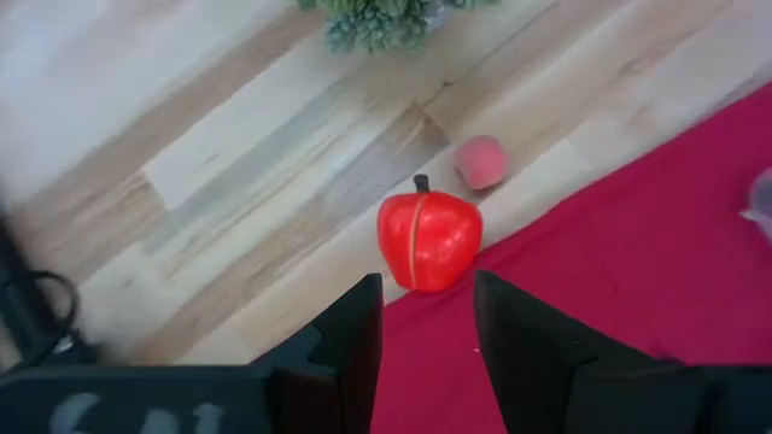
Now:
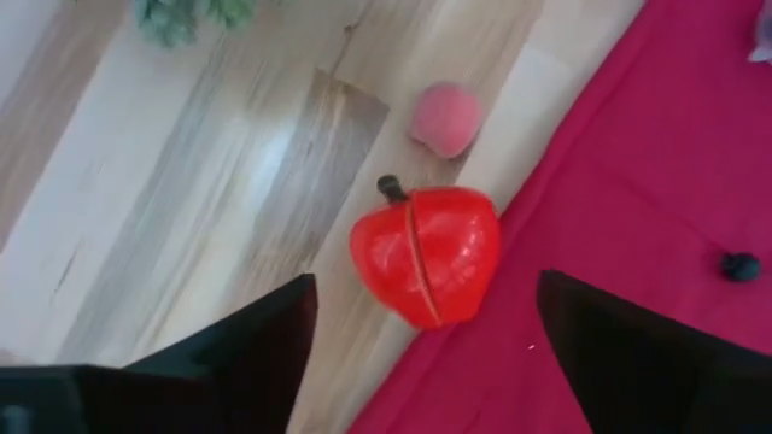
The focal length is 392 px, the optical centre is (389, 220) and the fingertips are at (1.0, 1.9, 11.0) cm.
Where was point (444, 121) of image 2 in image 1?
[479, 162]
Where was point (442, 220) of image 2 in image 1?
[444, 215]
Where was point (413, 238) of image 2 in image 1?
[419, 217]
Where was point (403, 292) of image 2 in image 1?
[399, 252]
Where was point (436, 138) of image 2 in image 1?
[470, 171]
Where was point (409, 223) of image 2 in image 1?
[421, 207]
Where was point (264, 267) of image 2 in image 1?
[323, 208]
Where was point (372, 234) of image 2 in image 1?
[397, 205]
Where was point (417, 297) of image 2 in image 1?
[406, 260]
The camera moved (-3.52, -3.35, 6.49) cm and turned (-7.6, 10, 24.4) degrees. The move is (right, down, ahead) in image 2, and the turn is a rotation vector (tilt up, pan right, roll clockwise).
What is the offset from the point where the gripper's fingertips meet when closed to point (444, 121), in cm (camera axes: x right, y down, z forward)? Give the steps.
Same point in image 1: (479, 162)
Lens distortion: small
With the camera's turn undone = (479, 162) rotated by (7.6, -10, -24.4) degrees = (370, 92)
Shift in x = 370 - 444 = -74 px
Pixels from centre = 370 - 389 = -19 px
Depth = (focal length * move right - pixels from centre * move ahead) / shift = (392 * (-3.52) - (-19) * 6.49) / (-74) = (-1379.84 - (-123.31)) / (-74) = -1256.53 / (-74) = 17.0 cm
Right of the camera = (x - centre x) * depth / focal length = (444 - 389) * 17.0 / 392 = 2.4 cm
Down from the camera = (y - centre y) * depth / focal length = (121 - 220) * 17.0 / 392 = -4.3 cm
Offset = (right, down, depth) - fingertips = (2.4, -4.3, 17.0) - (1.0, 1.9, 11.0) = (1.4, -6.2, 6.0) cm
Between the fingers? no
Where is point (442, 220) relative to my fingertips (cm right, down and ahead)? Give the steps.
Same point in image 1: (444, 215)
Lens distortion: small
With the camera's turn undone = (444, 215) rotated by (7.6, -10, -24.4) degrees = (359, 156)
Shift in x = 359 - 442 = -83 px
Pixels from centre = 359 - 389 = -30 px
Depth = (focal length * move right - pixels from centre * move ahead) / shift = (392 * (-3.52) - (-30) * 6.49) / (-83) = (-1379.84 - (-194.7)) / (-83) = -1185.14 / (-83) = 14.3 cm
Right of the camera = (x - centre x) * depth / focal length = (442 - 389) * 14.3 / 392 = 1.9 cm
Down from the camera = (y - centre y) * depth / focal length = (220 - 220) * 14.3 / 392 = 0.0 cm
Offset = (right, down, depth) - fingertips = (1.9, 0.0, 14.3) - (1.0, 1.9, 11.0) = (0.9, -1.9, 3.3) cm
Between the fingers? no
